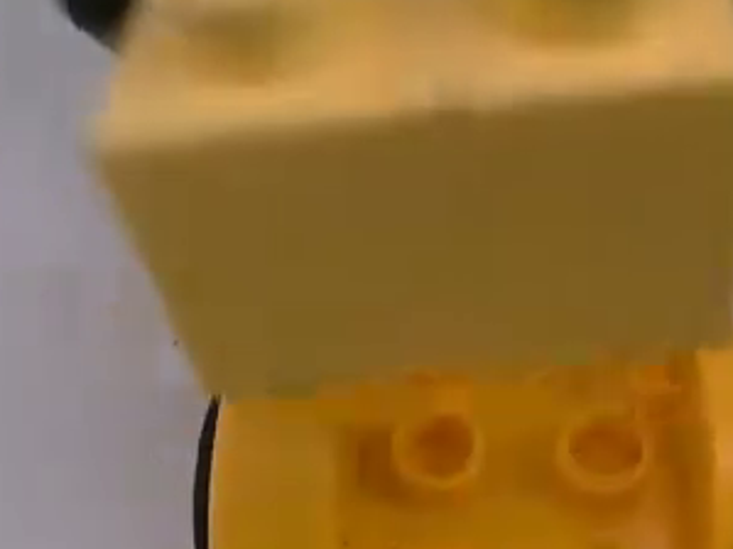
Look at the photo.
Prompt: From where this photo was taken, how far away is the spot at pixel [167, 356]?
[1] 0.23 metres
[2] 0.13 metres
Response: 2

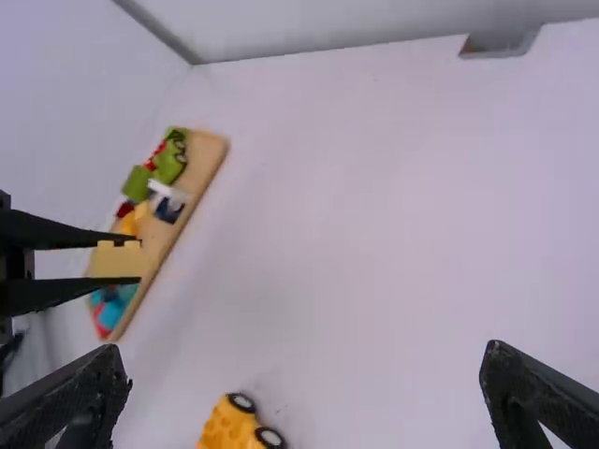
Prompt: From where this photo was taken, how far away is the spot at pixel [220, 66]?
[1] 1.64 metres
[2] 0.37 metres
[3] 0.77 metres
Response: 3

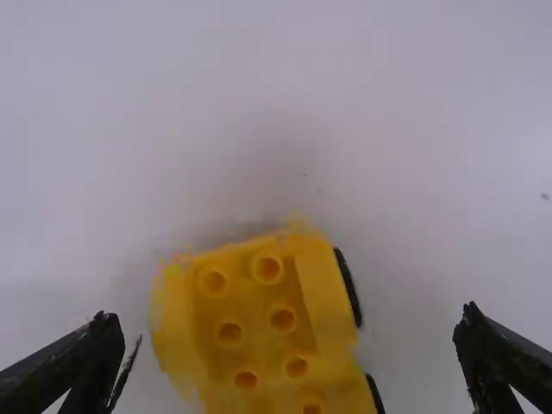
Prompt: From where this photo was taken, how far away is the spot at pixel [369, 178]?
[1] 0.07 metres
[2] 0.12 metres
Response: 2

